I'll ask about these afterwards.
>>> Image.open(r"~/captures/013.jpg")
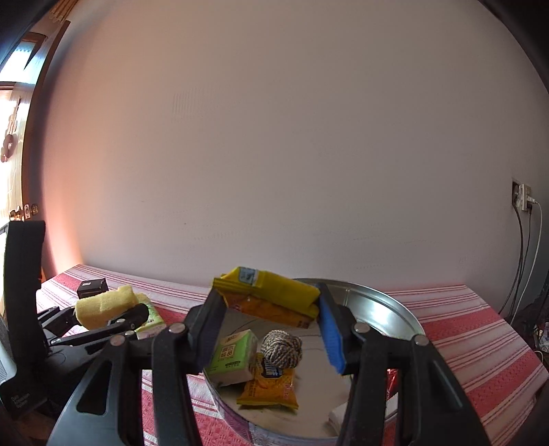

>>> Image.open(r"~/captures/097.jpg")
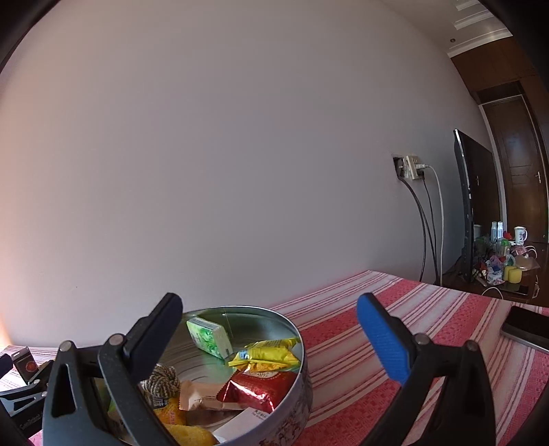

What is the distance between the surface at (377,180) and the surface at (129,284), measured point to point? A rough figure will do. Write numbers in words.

sixty-five centimetres

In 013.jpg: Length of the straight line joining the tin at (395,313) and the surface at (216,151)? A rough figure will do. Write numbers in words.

forty centimetres

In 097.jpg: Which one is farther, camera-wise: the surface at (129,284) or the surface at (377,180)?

the surface at (377,180)

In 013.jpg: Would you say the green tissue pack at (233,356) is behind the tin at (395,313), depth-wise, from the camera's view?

no

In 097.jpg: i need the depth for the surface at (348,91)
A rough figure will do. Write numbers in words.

forty-eight centimetres

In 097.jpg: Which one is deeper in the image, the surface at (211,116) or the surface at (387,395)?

the surface at (211,116)

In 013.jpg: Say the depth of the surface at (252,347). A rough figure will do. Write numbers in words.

twenty centimetres

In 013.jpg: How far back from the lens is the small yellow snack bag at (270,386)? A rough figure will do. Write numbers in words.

seventeen centimetres

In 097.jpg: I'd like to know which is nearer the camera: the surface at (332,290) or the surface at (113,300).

the surface at (113,300)

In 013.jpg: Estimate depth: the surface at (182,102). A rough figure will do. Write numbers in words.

thirty-four centimetres

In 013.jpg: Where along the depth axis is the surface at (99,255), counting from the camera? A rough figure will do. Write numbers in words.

forty-seven centimetres

